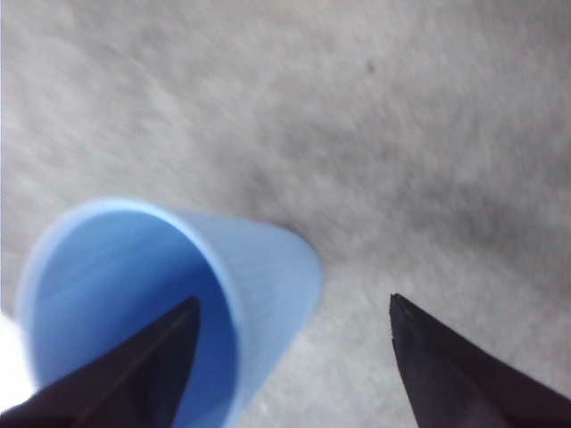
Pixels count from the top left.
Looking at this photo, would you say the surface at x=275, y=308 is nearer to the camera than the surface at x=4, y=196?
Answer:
Yes.
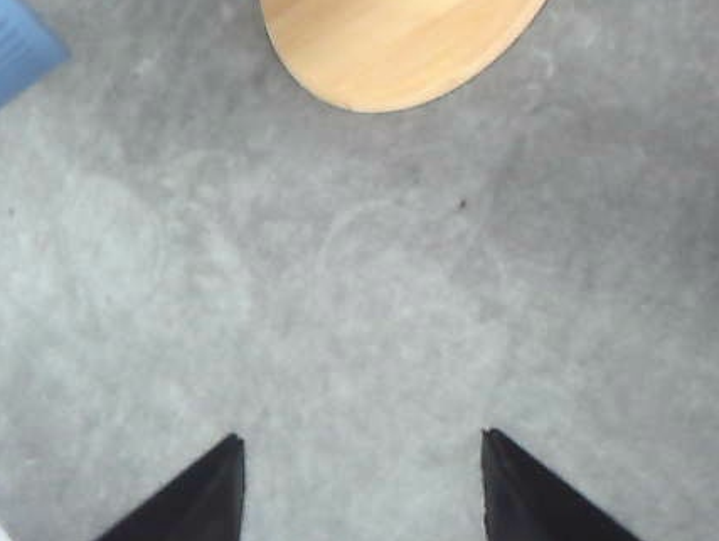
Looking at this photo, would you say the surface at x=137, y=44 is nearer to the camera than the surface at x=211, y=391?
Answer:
No.
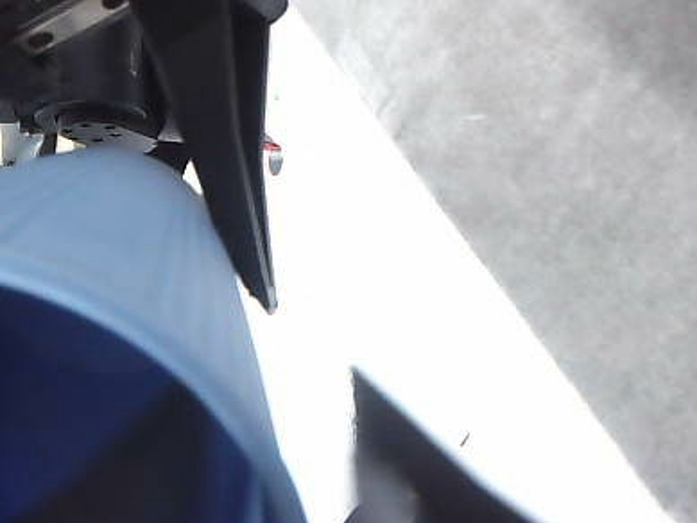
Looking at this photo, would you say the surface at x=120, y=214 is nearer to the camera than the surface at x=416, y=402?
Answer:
Yes.
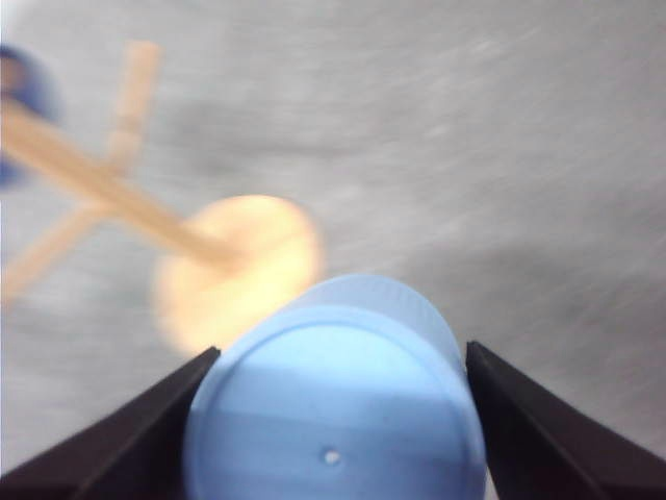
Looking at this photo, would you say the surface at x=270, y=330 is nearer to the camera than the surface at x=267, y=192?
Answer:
Yes.
